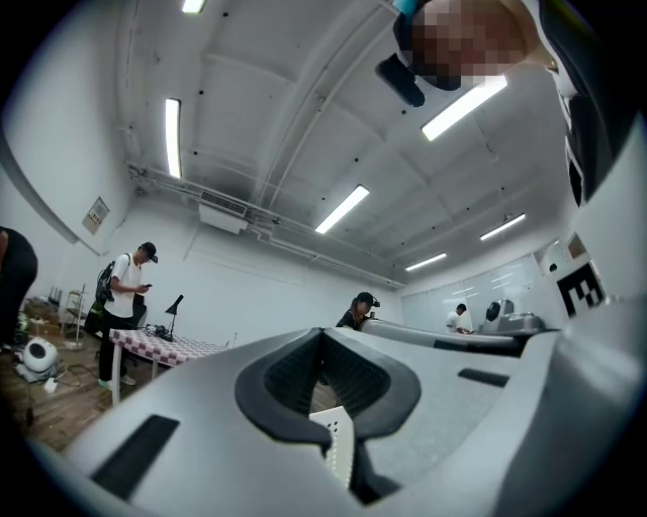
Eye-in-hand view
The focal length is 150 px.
Query: Quick check: how far is the surface at (x=197, y=220) from the surface at (x=459, y=191)? (Unit: centimetres) No need to be exact. Write numbers in words.
Result: Five hundred sixty-five centimetres.
Query: Give me the depth of the surface at (x=435, y=179). (Unit: centimetres) No need to be exact. Write numbers in words.
Result: Two hundred thirty-nine centimetres.
Query: Guess how far the surface at (x=348, y=290) is from the lens. (Unit: centimetres) No need to be exact. Write numbers in words.
Result: Four hundred fourteen centimetres.
Query: How much is the distance from the surface at (x=348, y=290) to the surface at (x=242, y=333)? (Unit: centimetres) No need to be exact. Write numbers in words.
Result: Two hundred eighty-one centimetres.
Query: What depth would a depth sensor at the camera report for the surface at (x=197, y=220)? (Unit: centimetres) No need to be exact. Write numbers in words.
Result: Two hundred sixty-seven centimetres.
Query: How far away from the viewer does the surface at (x=328, y=154) sit? (Unit: centimetres) No need to be exact. Write numbers in words.
Result: Two hundred nineteen centimetres.
